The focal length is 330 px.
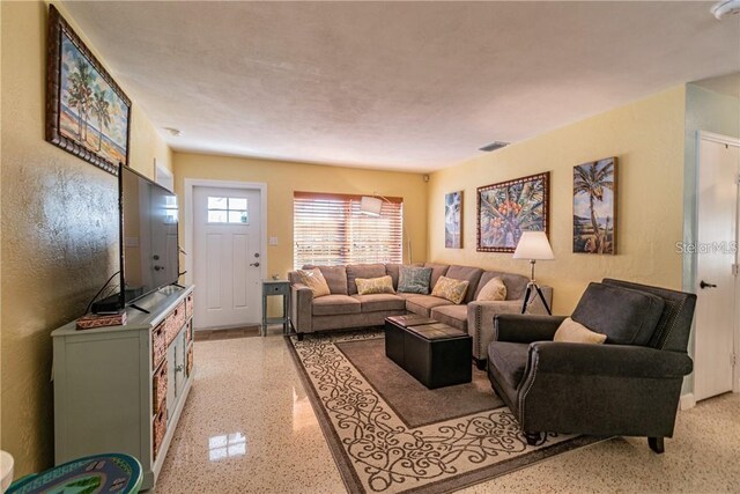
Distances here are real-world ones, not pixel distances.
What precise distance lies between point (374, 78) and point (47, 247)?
2.05 meters

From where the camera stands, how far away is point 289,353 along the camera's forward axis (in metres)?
3.58

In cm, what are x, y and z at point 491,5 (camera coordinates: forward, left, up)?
(153, -57, 113)

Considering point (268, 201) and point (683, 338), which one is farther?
point (268, 201)

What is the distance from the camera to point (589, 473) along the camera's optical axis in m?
1.75

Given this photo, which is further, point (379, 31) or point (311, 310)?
point (311, 310)

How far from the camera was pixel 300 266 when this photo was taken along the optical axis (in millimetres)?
4871

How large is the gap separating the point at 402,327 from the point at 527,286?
1.24 metres

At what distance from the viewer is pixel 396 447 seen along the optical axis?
6.41 ft

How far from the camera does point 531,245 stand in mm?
2947

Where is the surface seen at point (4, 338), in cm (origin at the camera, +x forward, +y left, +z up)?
(127, 141, -35)

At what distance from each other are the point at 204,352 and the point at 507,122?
12.8ft

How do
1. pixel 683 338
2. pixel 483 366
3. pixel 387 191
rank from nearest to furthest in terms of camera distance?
pixel 683 338, pixel 483 366, pixel 387 191

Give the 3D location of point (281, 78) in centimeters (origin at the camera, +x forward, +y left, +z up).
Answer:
(226, 61, 117)

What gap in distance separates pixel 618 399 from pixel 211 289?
4.46 meters

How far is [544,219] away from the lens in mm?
3385

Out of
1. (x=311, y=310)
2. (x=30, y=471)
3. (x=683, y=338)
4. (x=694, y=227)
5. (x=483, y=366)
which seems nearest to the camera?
(x=30, y=471)

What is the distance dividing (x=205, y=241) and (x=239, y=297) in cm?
91

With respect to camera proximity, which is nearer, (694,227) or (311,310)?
(694,227)

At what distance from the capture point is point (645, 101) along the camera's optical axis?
8.31 feet

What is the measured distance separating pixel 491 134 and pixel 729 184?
1895 mm

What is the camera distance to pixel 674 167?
237 centimetres

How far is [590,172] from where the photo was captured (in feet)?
9.56
